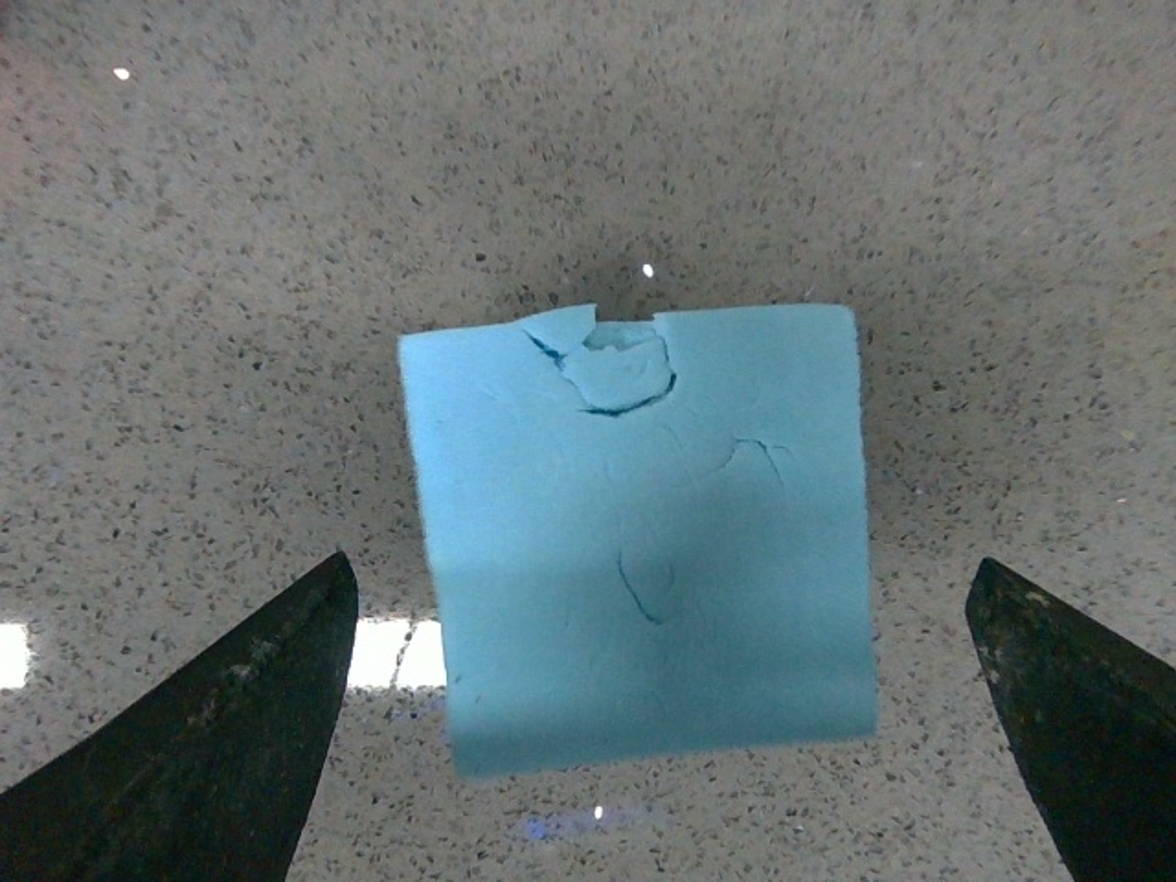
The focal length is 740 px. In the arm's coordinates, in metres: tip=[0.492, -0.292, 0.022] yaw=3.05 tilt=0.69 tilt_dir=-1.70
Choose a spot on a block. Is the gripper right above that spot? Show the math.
Block: at (645, 535)
Where the gripper would land: (661, 584)
Offset right in the picture ≈ -0.004 m
Offset up in the picture ≈ 0.006 m
Picture right, in the arm's axes = (cos(yaw), sin(yaw)) = (cos(3.05), sin(3.05)) = (-0.996, 0.091)
Picture up, in the arm's axes = (-sin(yaw), cos(yaw)) = (-0.091, -0.996)
Move = offset right × picture right + offset up × picture up = -0.004 × (-0.996, 0.091) + 0.006 × (-0.091, -0.996) = (0.003, -0.006) m
Goal = tip + move = (0.492, -0.292) + (0.003, -0.006) = (0.495, -0.298) m
Distance to move = √(0.003² + (-0.006)²) = 0.007 m
Lined up (within 0.02 m)? 0.007 < 0.02, so yes
